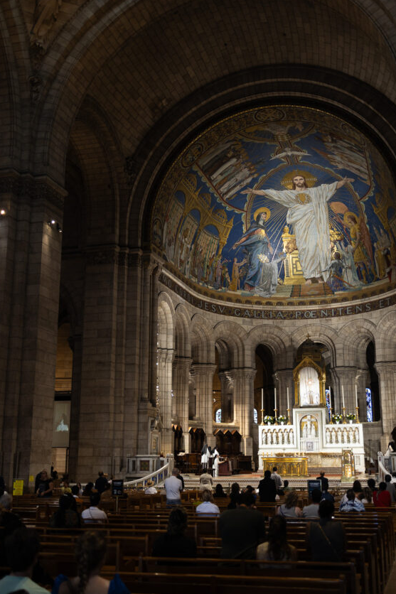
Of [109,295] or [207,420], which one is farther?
[207,420]

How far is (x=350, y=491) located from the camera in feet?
34.6

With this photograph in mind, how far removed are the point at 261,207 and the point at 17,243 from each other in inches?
688

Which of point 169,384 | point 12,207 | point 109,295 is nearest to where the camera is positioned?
point 12,207

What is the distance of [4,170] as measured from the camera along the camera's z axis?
1839 cm

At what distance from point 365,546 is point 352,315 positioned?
1133 inches

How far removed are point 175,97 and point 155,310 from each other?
865 centimetres

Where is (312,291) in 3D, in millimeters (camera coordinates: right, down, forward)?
(6314, -294, 35481)

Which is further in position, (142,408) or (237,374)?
(237,374)

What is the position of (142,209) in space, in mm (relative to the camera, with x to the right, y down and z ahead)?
(-2219, -3518, 25906)

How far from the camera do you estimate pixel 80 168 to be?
25.7 meters

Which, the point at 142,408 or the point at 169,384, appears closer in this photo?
the point at 142,408

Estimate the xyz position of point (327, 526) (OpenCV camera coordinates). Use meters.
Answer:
(1.21, 2.16, 6.03)

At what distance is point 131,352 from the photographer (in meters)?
24.7

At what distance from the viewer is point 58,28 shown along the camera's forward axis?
19959mm

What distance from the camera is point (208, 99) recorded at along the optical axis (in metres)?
26.1

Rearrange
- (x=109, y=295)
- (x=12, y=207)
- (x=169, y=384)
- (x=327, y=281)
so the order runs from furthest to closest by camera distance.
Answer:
(x=327, y=281), (x=169, y=384), (x=109, y=295), (x=12, y=207)

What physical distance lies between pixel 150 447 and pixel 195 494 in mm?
9038

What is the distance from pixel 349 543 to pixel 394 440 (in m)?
27.1

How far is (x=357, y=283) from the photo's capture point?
112 feet

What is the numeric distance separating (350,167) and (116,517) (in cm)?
2363

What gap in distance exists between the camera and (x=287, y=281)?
35538mm

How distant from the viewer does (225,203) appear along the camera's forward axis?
105 ft
